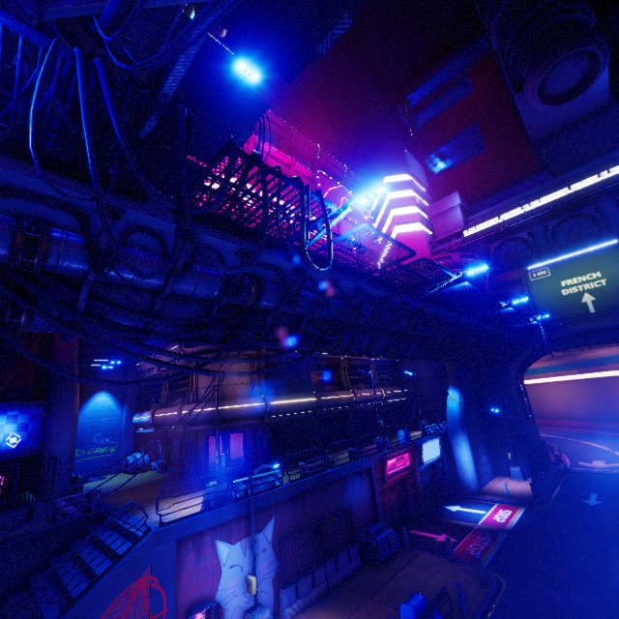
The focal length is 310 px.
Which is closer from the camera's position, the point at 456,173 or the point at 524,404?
the point at 524,404

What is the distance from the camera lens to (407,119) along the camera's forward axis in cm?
4528

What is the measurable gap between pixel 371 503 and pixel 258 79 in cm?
6983

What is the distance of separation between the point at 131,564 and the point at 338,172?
130ft

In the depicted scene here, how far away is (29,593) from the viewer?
1162 centimetres

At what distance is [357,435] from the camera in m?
28.0

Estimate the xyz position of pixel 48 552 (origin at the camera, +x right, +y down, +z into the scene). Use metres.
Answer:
(-10.91, 10.18, 12.95)

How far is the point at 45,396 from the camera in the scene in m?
22.5

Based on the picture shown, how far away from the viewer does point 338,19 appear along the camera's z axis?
9234 millimetres

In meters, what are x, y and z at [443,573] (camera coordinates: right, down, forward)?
(6.29, 12.38, 14.54)

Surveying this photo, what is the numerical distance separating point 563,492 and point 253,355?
25.7 m

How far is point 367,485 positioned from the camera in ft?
61.7

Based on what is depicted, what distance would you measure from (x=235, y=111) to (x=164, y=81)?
7.00 m

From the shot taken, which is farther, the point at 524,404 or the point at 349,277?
the point at 524,404

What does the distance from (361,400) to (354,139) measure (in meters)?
46.7

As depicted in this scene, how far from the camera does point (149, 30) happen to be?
5.00 m

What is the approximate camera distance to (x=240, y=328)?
9.63 metres

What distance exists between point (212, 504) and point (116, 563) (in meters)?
3.73

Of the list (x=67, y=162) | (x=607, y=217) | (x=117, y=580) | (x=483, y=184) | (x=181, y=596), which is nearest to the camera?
(x=67, y=162)

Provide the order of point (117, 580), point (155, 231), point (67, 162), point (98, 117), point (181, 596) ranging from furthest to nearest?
point (181, 596) > point (117, 580) > point (155, 231) > point (67, 162) > point (98, 117)

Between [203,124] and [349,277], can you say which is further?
[203,124]

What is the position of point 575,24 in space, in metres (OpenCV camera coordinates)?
(22.90, -24.47, 26.59)

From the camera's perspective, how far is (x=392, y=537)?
16469mm
